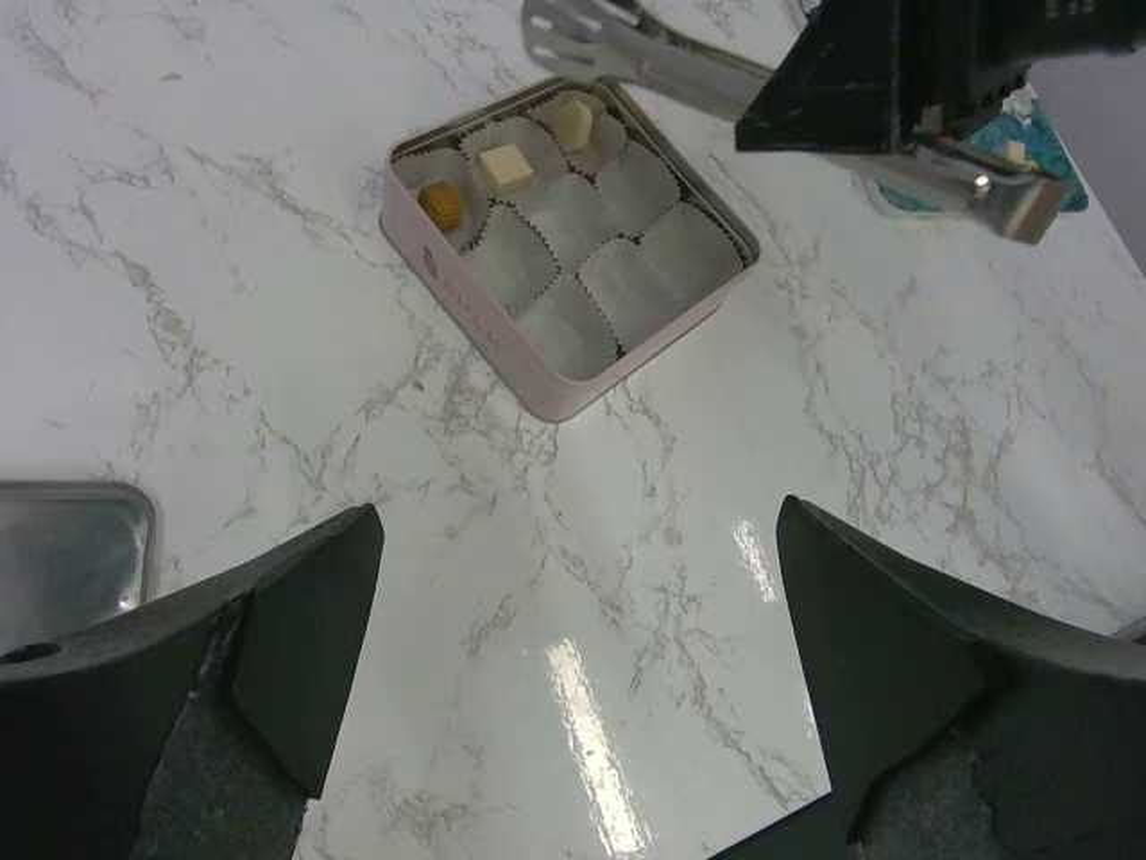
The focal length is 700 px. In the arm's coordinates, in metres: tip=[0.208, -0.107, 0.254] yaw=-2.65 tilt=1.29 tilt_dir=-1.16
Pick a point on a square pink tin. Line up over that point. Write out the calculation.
Square pink tin: pixel (470, 309)
Going straight down, the gripper lands at: (443, 642)
Gap right in the picture: about -0.002 m
Gap up in the picture: about 0.184 m
Picture right, in the arm's axes = (cos(yaw), sin(yaw)) = (cos(-2.65), sin(-2.65)) = (-0.882, -0.472)
Picture up, in the arm's axes = (-sin(yaw), cos(yaw)) = (0.472, -0.882)
Move = gap right * picture right + gap up * picture up = -0.002 * (-0.882, -0.472) + 0.184 * (0.472, -0.882) = (0.089, -0.161) m
Target = tip + move = (0.208, -0.107) + (0.089, -0.161) = (0.297, -0.268) m
Length of the move = sqrt(0.089^2 + (-0.161)^2) = 0.184 m
Lined up before moving (within 0.02 m)? 0.184 >= 0.02, so no
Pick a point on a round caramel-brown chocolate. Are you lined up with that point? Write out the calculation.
Round caramel-brown chocolate: pixel (441, 206)
Going straight down, the gripper lands at: (443, 642)
Gap right in the picture: about -0.025 m
Gap up in the picture: about 0.248 m
Picture right, in the arm's axes = (cos(yaw), sin(yaw)) = (cos(-2.65), sin(-2.65)) = (-0.882, -0.472)
Picture up, in the arm's axes = (-sin(yaw), cos(yaw)) = (0.472, -0.882)
Move = gap right * picture right + gap up * picture up = -0.025 * (-0.882, -0.472) + 0.248 * (0.472, -0.882) = (0.139, -0.207) m
Target = tip + move = (0.208, -0.107) + (0.139, -0.207) = (0.347, -0.314) m
Length of the move = sqrt(0.139^2 + (-0.207)^2) = 0.249 m
Lined up (within 0.02 m)? 0.249 >= 0.02, so no
